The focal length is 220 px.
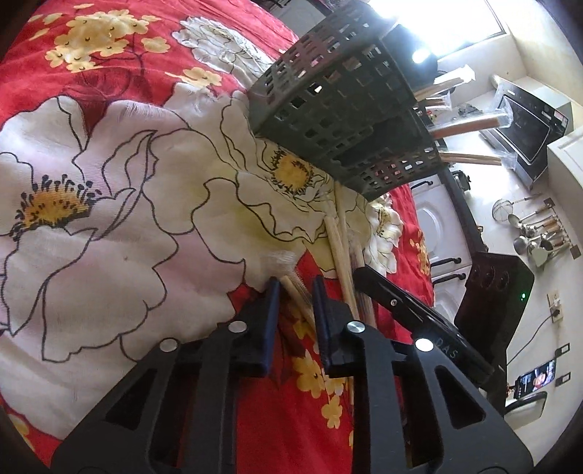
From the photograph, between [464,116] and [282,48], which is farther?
[464,116]

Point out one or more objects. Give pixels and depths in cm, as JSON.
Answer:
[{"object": "floral cloth", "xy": [109, 182], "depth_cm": 6.4}]

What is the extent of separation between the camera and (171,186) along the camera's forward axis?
85 millimetres

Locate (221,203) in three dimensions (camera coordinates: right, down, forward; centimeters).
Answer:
(-3.3, -1.4, 10.2)

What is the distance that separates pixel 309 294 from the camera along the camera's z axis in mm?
124

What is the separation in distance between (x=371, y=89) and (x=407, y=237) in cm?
29.2

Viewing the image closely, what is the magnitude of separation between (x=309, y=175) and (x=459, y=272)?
2.004 feet

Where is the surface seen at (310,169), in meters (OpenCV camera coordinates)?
(0.015, -0.047, 0.165)

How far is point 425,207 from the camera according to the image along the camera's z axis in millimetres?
751

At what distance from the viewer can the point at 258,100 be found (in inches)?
5.67

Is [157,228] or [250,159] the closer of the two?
[157,228]

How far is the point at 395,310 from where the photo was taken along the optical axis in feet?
0.498

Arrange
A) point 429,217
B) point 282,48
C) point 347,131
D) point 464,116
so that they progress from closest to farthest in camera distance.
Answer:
1. point 347,131
2. point 282,48
3. point 429,217
4. point 464,116

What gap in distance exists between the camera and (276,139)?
15.1 centimetres

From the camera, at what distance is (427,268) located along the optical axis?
16.53 inches

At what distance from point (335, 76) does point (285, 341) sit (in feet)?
0.484

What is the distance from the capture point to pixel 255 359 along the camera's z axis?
2.55 inches

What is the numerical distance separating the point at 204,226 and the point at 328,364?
7.4 centimetres
